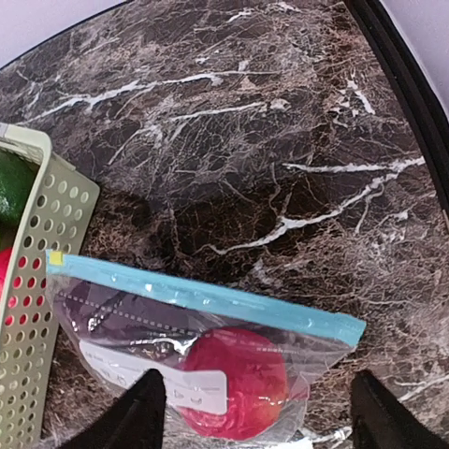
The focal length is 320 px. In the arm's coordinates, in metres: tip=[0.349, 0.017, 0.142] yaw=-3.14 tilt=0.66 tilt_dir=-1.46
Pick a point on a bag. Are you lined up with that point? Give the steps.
Bag: at (238, 355)
Where the gripper would land if it went straight down: (270, 350)
Gap right in the image ≈ -0.016 m
Gap up in the image ≈ -0.002 m
Image right, in the arm's axes = (cos(yaw), sin(yaw)) = (cos(-3.14), sin(-3.14)) = (-1.000, -0.002)
Image up, in the arm's axes = (-sin(yaw), cos(yaw)) = (0.002, -1.000)
Move = gap right × image right + gap up × image up = -0.016 × (-1.000, -0.002) + (-0.002) × (0.002, -1.000) = (0.016, 0.002) m
Goal = tip + move = (0.349, 0.017) + (0.016, 0.002) = (0.365, 0.019) m
Distance to move = √(0.016² + 0.002²) = 0.016 m
Lined up (within 0.02 m)? 0.016 < 0.02, so yes
